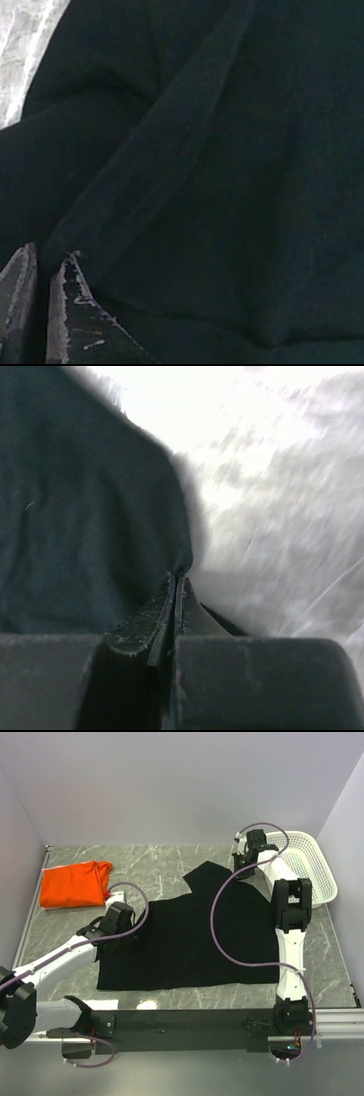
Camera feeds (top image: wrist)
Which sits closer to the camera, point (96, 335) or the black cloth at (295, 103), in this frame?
point (96, 335)
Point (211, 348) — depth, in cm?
approx. 23.5 centimeters
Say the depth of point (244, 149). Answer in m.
approx. 0.233 meters
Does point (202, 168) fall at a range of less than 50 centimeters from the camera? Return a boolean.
true
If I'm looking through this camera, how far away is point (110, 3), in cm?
approx. 20.9 centimeters
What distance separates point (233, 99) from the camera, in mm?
approx. 231 millimeters
